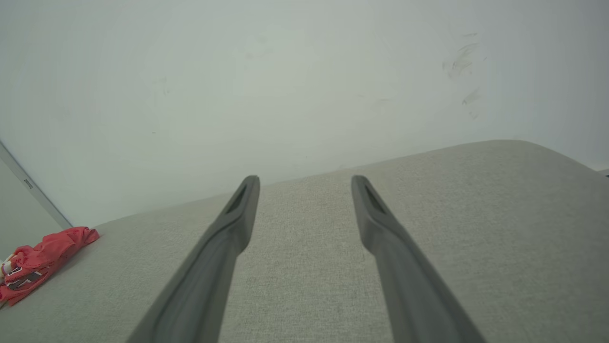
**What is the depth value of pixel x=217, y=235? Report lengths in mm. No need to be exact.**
77mm.

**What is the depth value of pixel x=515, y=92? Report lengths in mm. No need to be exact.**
556mm.

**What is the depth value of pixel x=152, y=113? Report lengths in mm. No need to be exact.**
664mm.

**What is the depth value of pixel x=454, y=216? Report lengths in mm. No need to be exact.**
283mm.

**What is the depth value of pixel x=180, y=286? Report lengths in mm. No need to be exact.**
61mm.

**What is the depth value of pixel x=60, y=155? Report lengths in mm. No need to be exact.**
766mm.

